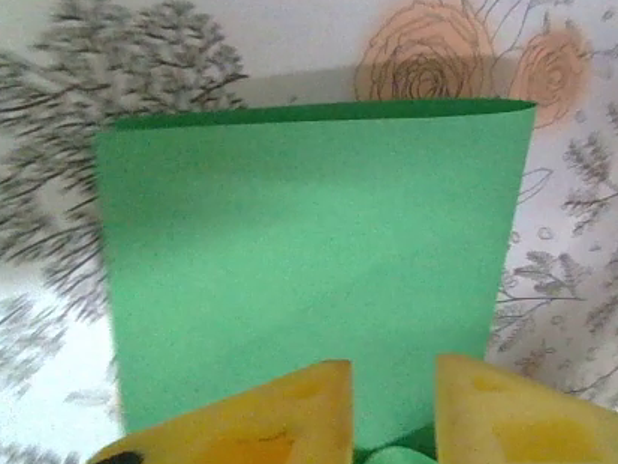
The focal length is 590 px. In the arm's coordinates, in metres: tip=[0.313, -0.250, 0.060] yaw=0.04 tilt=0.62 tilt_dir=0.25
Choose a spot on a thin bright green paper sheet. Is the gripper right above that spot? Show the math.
Thin bright green paper sheet: pixel (280, 240)
Going straight down, the gripper lands at: (284, 284)
Offset right in the picture ≈ -0.001 m
Offset up in the picture ≈ 0.011 m
Picture right, in the arm's axes = (cos(yaw), sin(yaw)) = (cos(0.04), sin(0.04)) = (0.999, 0.040)
Picture up, in the arm's axes = (-sin(yaw), cos(yaw)) = (-0.040, 0.999)
Move = offset right * picture right + offset up * picture up = -0.001 * (0.999, 0.040) + 0.011 * (-0.040, 0.999) = (-0.001, 0.011) m
Goal = tip + move = (0.313, -0.250) + (-0.001, 0.011) = (0.312, -0.239) m
Distance to move = sqrt((-0.001)^2 + 0.011^2) = 0.011 m
Lined up (within 0.02 m)? 0.011 < 0.02, so yes
